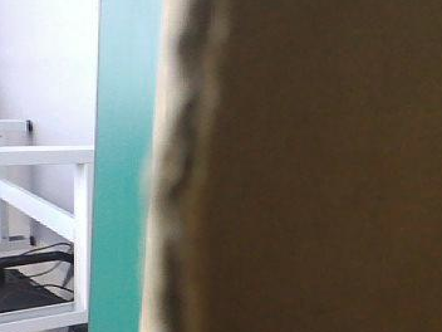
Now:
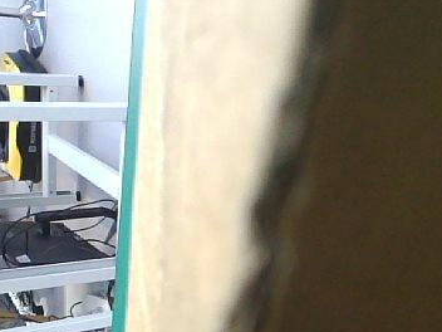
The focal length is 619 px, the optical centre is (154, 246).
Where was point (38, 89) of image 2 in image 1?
out of view
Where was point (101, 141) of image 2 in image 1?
[52, 184]
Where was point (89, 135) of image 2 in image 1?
[40, 178]
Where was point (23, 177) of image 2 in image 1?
out of view
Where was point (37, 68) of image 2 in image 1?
out of view
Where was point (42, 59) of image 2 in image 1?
out of view
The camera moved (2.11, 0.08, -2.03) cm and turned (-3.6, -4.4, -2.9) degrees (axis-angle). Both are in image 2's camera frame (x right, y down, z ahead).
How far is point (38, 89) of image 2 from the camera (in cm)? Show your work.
Same point in image 1: out of view, so can't triangulate
Depth by eye: about 307.1 cm
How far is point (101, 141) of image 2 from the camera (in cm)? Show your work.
Same point in image 1: (52, 184)
Lens distortion: small
With the camera's turn undone = (52, 184) rotated by (3.6, 4.4, 2.9) degrees = (104, 141)
Disparity in x = 104 - 101 = 3 px, too small to triangulate
Depth by eye: about 248.1 cm
